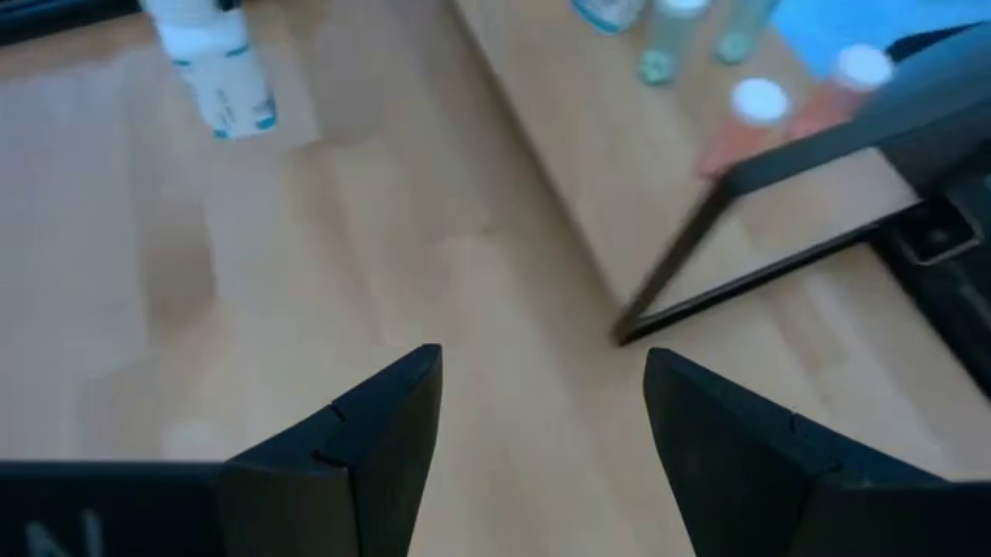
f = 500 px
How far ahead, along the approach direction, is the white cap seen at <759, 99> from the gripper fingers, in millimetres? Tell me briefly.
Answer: Estimated 174 millimeters.
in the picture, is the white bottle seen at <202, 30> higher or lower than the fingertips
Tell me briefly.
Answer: The white bottle seen at <202, 30> is higher in the picture.
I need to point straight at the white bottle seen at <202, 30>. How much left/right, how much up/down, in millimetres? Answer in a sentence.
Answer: Adjust 151 millimeters left and 88 millimeters up.
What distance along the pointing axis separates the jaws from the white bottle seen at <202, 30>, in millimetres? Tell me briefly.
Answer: 162 millimeters or so.
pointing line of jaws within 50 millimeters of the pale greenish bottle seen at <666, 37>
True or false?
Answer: False
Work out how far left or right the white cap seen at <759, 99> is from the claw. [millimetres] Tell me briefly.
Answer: Just about 121 millimeters right.
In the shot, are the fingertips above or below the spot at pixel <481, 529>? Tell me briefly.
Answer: In the shot, the fingertips are above the spot at pixel <481, 529>.
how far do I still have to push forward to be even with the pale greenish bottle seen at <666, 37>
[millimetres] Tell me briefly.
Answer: 238 millimeters or so.
